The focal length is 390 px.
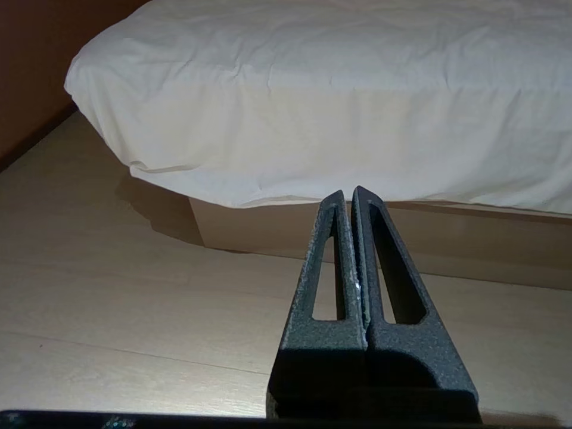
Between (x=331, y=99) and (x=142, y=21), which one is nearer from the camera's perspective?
(x=331, y=99)

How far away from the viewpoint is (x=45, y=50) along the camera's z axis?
1502mm

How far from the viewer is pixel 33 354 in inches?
34.92

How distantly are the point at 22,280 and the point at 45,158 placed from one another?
0.55 metres

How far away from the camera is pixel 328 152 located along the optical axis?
27.26 inches

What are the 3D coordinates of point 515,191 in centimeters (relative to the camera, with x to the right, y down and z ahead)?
(40.4, -4.1, 65.5)

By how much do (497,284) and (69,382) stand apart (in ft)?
3.26

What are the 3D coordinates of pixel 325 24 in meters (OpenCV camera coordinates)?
(0.074, -0.352, 0.718)

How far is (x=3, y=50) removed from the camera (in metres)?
1.35

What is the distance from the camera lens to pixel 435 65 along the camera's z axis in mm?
595

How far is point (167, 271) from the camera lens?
1.02m

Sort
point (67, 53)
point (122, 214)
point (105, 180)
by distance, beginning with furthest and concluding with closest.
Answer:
point (67, 53), point (105, 180), point (122, 214)

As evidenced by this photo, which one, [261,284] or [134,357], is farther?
[261,284]

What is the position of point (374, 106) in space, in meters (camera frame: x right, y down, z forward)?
(0.144, -0.176, 0.623)

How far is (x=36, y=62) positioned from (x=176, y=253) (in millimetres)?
986

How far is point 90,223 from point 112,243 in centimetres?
12.1

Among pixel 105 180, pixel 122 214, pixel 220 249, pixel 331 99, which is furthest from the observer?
pixel 105 180

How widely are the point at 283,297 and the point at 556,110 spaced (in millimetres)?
670

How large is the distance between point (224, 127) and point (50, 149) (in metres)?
1.04

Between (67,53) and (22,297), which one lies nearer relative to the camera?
(22,297)

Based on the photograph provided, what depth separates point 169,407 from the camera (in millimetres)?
776

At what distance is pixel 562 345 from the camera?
795mm

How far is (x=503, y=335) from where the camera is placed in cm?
82.4
